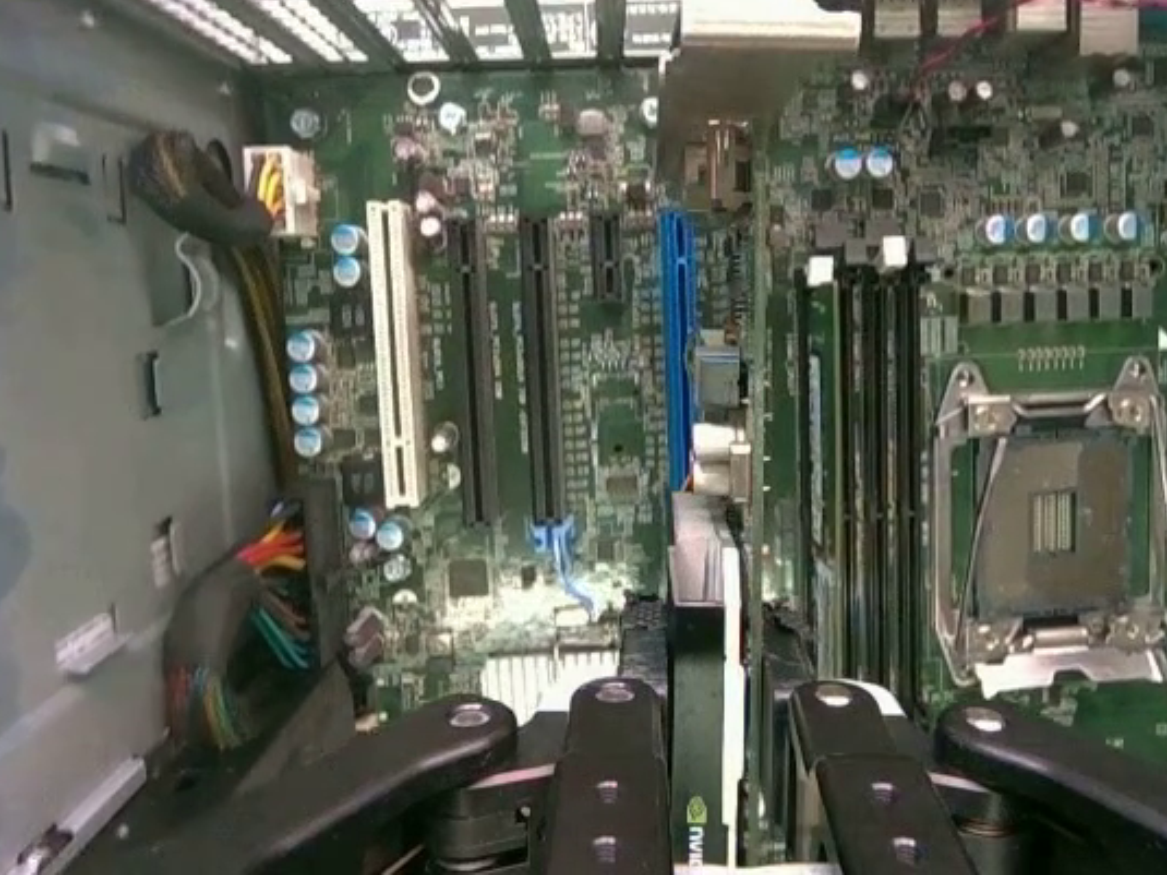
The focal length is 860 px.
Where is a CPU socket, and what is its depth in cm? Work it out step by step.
Location: (1059, 579)
Opposite edges: (1053, 391), (1061, 672)
Apparent span = √((1061 − 1053)² + (672 − 391)²) = 281 px
Actual span ≈ 8.7 cm
Depth = focal length × actual span / apparent span = 860 × 8.7 / 281 = 26.6 cm
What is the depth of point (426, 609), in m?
0.26
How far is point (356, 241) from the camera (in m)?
0.24
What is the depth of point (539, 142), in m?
0.25
